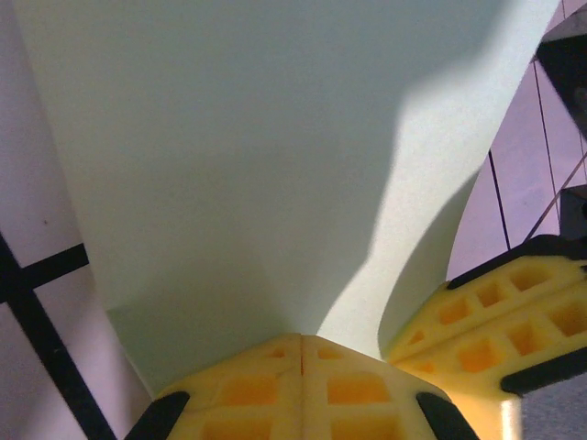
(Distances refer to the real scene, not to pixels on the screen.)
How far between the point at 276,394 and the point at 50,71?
68 millimetres

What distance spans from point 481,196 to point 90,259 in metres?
0.175

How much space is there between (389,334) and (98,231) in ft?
0.306

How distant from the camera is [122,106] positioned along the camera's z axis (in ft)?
0.211

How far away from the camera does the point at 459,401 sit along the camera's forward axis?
0.295ft

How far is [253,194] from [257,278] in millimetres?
20

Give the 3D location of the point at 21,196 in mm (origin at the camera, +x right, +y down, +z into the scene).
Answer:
(-46, -4, 61)

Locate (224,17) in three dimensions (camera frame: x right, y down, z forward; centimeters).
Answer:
(-1.3, -3.8, 6.8)

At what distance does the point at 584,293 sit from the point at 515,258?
0.088 feet

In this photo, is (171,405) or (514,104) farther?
(514,104)

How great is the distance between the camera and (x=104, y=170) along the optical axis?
0.214ft

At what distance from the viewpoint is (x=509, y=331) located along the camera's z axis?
0.313 ft

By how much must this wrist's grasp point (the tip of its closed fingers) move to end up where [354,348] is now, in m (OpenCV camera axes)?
(0.018, 0.006, 0.020)

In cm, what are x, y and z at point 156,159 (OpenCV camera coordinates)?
(-2.6, -1.2, 6.9)

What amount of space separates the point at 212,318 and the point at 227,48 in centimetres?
5.6

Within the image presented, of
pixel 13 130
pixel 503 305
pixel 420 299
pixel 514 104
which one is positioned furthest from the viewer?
pixel 514 104

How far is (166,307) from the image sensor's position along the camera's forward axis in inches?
2.93

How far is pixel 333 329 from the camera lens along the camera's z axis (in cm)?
10.7

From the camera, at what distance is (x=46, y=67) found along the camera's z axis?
0.060 metres

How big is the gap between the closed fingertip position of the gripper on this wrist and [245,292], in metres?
0.023

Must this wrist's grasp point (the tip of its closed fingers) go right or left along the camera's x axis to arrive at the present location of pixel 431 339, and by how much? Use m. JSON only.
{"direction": "right", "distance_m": 0.041}

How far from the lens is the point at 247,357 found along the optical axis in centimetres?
7.7

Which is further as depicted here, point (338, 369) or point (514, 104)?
point (514, 104)

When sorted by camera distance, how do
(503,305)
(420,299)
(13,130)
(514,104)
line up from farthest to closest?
1. (514,104)
2. (420,299)
3. (503,305)
4. (13,130)

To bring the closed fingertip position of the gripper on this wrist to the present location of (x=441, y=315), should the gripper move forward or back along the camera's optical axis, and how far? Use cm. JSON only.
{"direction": "forward", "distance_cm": 2.3}

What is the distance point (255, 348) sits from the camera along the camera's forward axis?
0.083 meters

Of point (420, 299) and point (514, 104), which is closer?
point (420, 299)
